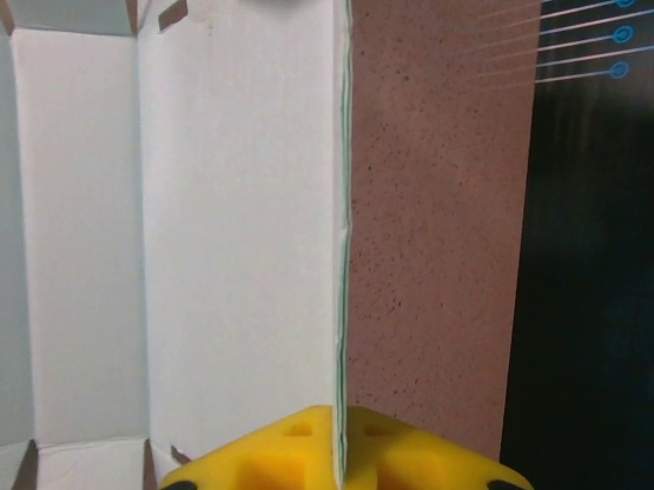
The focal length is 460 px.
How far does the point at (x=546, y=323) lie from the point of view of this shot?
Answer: Depth: 527 mm.
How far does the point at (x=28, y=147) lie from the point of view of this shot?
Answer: Depth: 153 mm.
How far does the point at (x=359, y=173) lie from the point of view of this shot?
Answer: Depth: 311 mm.
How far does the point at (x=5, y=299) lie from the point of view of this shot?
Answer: Depth: 150 mm.
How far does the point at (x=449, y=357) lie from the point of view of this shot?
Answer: Depth: 431 mm.
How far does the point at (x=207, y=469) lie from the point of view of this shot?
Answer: Depth: 66 mm.
